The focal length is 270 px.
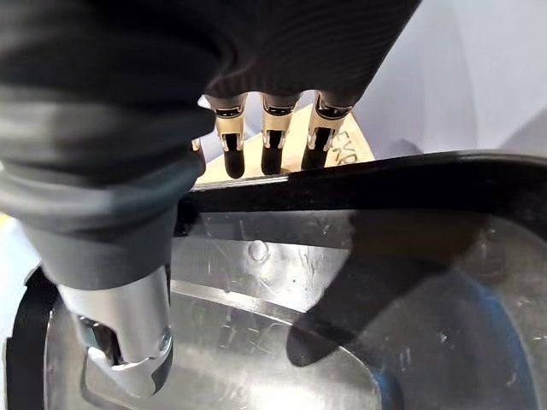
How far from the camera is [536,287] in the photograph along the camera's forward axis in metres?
0.106

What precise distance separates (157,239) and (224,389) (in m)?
0.119

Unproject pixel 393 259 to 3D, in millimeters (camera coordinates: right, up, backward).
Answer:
(63, -20, -128)

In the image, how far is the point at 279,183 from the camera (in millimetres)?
142

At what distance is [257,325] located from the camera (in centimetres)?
14.7

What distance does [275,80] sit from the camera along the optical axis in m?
0.081

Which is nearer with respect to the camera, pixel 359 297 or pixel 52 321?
pixel 359 297

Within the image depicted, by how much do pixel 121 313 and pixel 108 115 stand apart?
50mm

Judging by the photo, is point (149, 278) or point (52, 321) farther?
point (52, 321)

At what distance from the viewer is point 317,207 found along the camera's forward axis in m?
0.151

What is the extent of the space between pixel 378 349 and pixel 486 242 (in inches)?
2.63

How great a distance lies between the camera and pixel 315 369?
0.130m

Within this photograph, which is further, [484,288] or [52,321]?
[52,321]

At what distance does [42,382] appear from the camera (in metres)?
0.224

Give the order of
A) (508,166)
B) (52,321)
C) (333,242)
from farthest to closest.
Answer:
(52,321) > (333,242) > (508,166)

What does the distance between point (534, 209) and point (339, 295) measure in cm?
8.6

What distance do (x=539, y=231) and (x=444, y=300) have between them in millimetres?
46

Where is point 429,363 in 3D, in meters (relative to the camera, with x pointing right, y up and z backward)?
(0.072, -0.062, -0.115)

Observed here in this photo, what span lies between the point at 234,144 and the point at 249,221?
0.160 feet

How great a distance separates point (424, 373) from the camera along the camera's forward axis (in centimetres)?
11.5

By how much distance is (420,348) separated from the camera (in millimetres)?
117

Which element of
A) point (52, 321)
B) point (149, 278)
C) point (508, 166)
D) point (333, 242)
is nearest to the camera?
point (149, 278)

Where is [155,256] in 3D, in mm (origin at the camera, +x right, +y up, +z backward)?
(-27, -10, -68)
